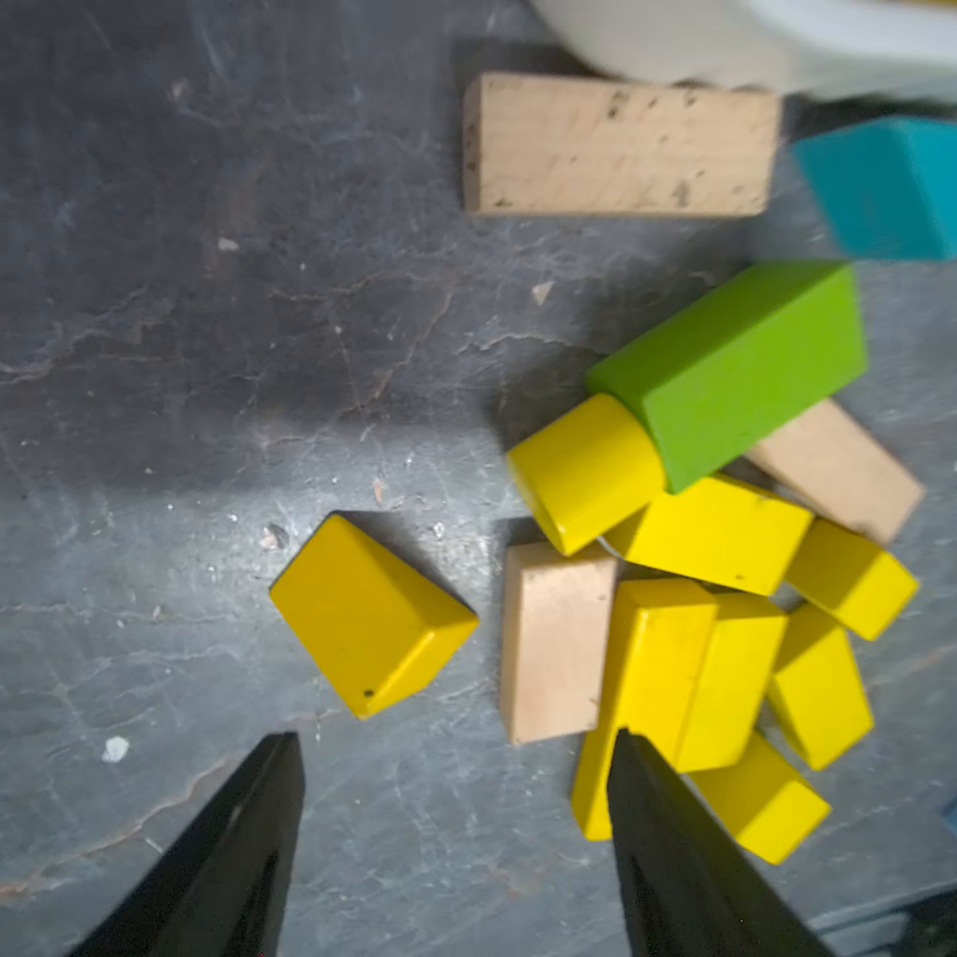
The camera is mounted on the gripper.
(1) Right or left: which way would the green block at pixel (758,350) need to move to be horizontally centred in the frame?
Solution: Left.
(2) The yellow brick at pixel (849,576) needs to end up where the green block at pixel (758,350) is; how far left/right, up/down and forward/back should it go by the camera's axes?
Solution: Left by 0.057 m, then up by 0.059 m, then back by 0.047 m.
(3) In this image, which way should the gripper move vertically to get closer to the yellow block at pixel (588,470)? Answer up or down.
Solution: Up.
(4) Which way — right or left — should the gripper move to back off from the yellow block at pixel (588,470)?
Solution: Left.
